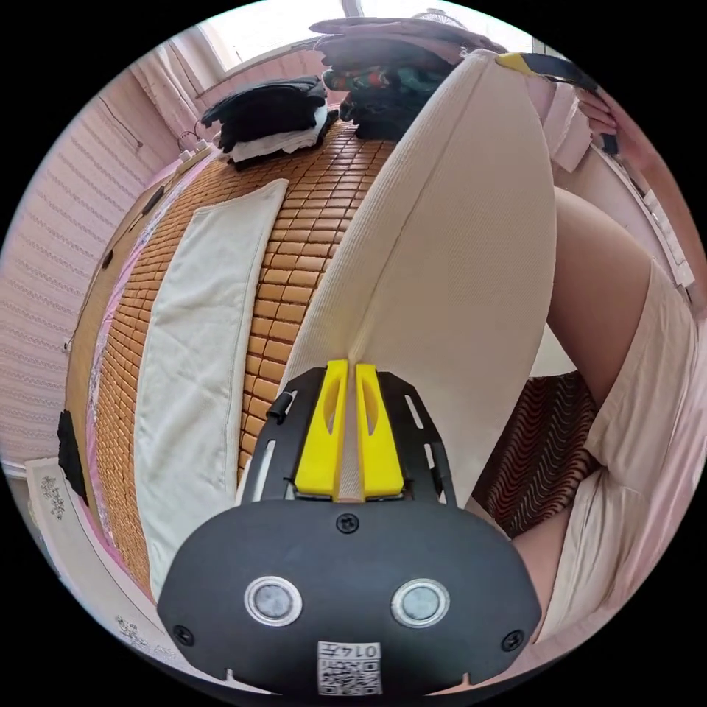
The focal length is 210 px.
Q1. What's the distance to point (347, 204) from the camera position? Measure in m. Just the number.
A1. 0.254

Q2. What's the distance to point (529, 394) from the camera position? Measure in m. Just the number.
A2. 0.315

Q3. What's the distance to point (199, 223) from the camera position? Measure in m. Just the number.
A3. 0.298

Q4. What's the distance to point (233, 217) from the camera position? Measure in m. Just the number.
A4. 0.284

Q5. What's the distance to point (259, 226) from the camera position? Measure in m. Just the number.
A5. 0.262

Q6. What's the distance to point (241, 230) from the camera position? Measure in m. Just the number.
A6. 0.271

